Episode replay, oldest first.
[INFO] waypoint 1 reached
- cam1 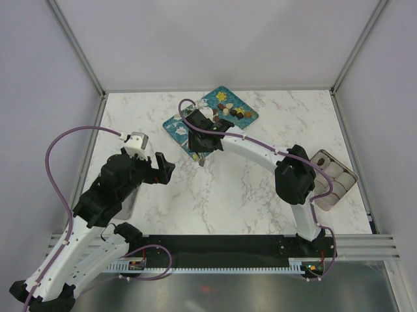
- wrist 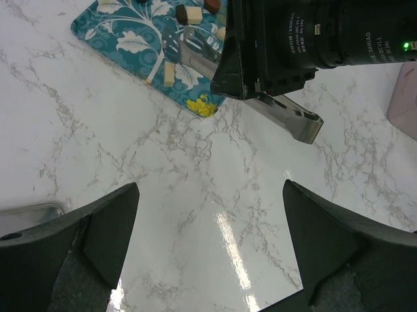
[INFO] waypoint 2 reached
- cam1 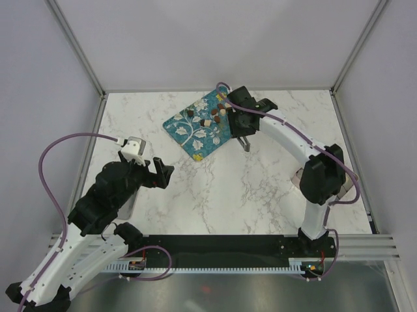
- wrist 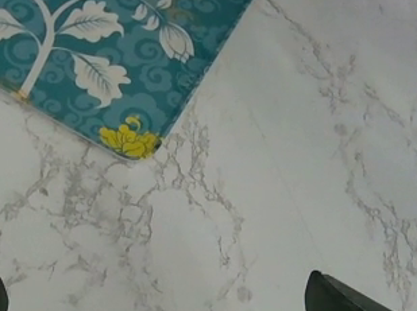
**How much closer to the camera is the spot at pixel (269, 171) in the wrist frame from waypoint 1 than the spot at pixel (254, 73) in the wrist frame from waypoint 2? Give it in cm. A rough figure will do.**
9 cm

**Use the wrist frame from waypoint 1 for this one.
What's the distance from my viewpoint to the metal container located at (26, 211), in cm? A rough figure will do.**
32 cm

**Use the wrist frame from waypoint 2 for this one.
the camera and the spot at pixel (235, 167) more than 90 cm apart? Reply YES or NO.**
NO

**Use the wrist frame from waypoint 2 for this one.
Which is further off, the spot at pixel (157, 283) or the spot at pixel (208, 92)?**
the spot at pixel (208, 92)

